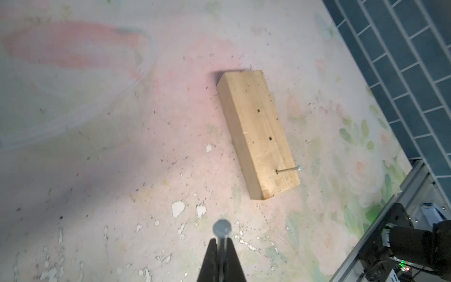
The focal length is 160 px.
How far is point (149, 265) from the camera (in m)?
0.203
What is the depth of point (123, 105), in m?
0.230
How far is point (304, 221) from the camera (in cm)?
29.8
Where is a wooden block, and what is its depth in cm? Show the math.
Position in the image: (258, 131)
Opposite edges: (238, 71), (277, 194)
Apparent size = sqrt((277 - 238)^2 + (194 - 71)^2) = 129 px
Physical size: about 19.9 cm
Distance = focal length * physical size / apparent size = 160 * 19.9 / 129 = 24.7 cm
